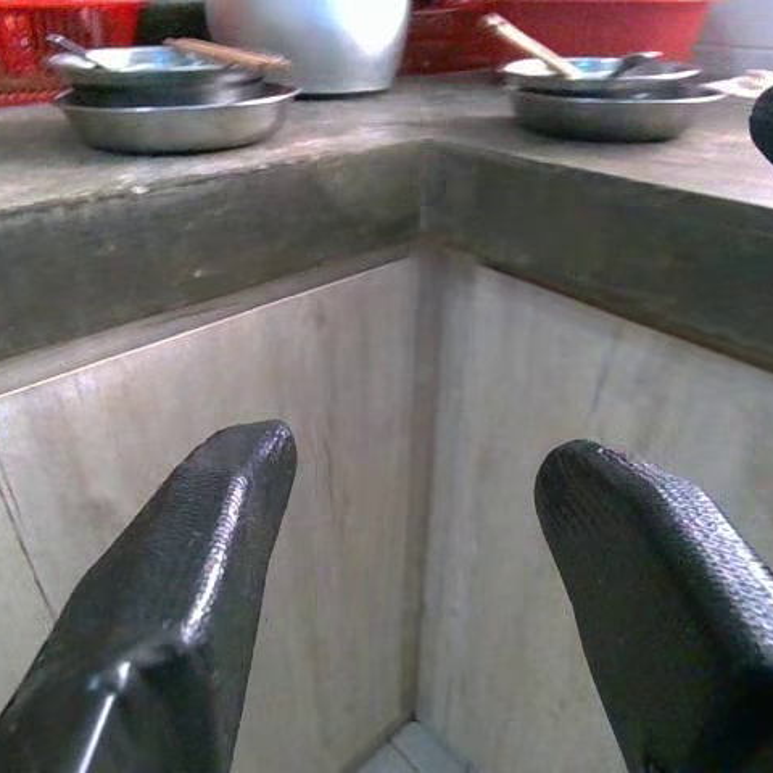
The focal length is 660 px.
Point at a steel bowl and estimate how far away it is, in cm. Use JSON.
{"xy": [656, 116], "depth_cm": 46.1}
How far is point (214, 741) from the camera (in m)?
0.064
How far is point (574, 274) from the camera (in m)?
0.441
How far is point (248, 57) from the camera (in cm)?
39.2
